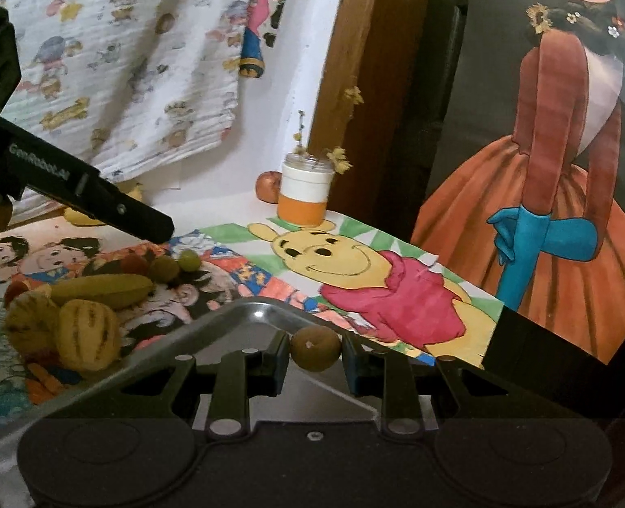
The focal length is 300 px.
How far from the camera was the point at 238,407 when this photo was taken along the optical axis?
0.061 metres

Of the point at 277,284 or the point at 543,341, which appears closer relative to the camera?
the point at 277,284

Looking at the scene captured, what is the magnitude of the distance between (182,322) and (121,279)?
0.068m

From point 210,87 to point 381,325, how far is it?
0.417 m

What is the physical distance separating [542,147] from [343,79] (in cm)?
41.2

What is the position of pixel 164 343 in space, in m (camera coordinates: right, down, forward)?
(-0.109, 0.065, 0.198)

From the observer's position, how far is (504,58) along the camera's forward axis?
0.445 meters

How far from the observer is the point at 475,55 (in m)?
0.485

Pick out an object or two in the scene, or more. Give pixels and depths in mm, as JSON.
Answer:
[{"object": "long yellow-green fruit", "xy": [102, 289], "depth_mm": 209}, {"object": "painting", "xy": [556, 189], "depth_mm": 450}, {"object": "small round brown fruit", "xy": [315, 348], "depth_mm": 132}, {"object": "hanging printed cloth", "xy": [121, 79], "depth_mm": 300}]

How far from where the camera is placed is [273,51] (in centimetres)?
47.9

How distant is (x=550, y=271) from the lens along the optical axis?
48.8 centimetres

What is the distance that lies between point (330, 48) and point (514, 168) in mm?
430

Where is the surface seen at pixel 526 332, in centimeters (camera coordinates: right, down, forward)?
(47.8, 17.0, 54.1)

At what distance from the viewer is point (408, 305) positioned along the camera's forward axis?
32.6 cm

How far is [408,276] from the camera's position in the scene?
15.34 inches

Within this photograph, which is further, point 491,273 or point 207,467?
point 491,273

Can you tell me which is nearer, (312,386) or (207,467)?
(207,467)

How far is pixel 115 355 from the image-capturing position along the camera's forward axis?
0.541 ft
